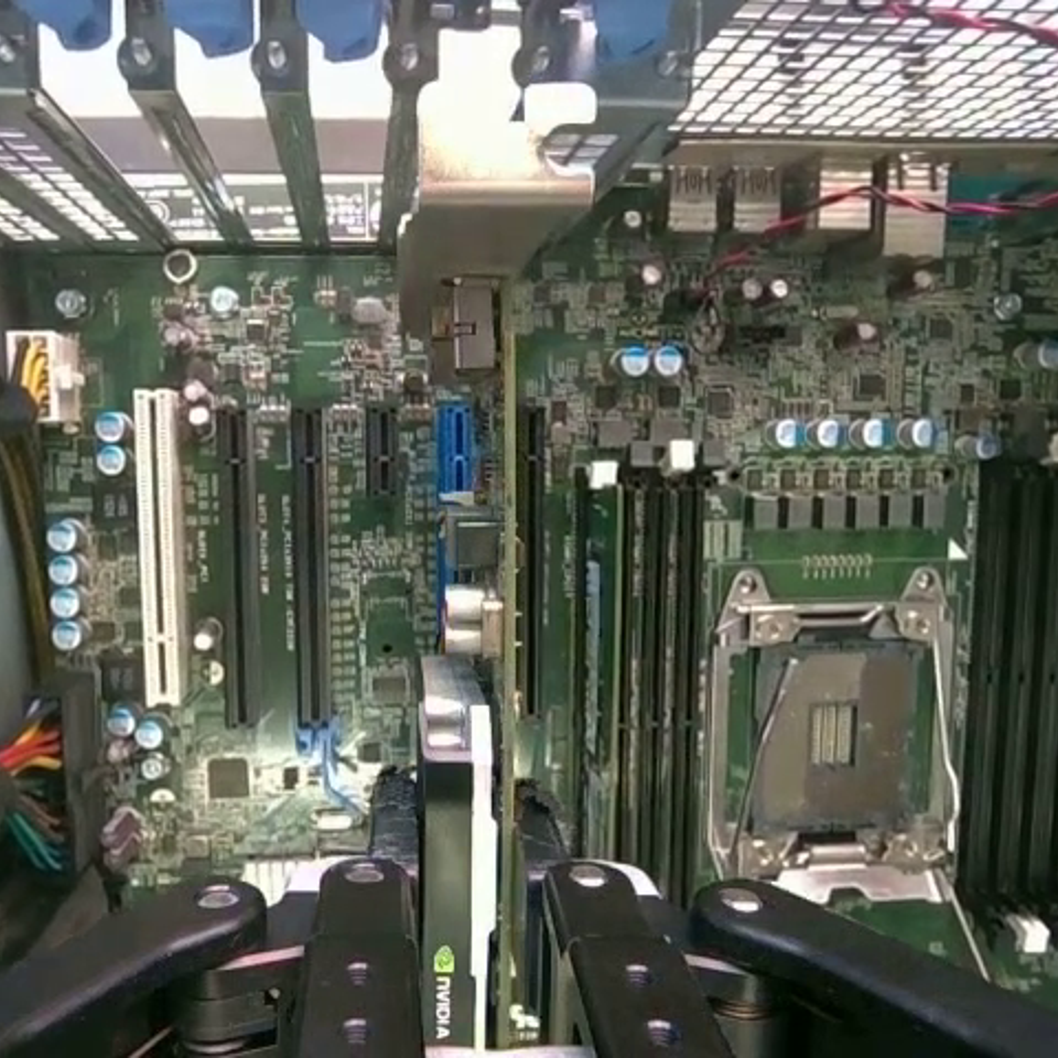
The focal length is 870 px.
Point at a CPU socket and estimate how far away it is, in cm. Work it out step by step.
Position in the image: (832, 781)
Endpoints: (830, 601), (834, 890)
Size in pixels = √((834 − 830)² + (890 − 601)²) = 289 px
Actual size ≈ 8.7 cm
Distance from the camera = focal length × actual size ÷ size in pixels = 870 × 8.7 ÷ 289 = 26.2 cm
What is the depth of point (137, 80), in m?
0.132
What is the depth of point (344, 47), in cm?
12.7
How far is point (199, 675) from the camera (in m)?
0.248
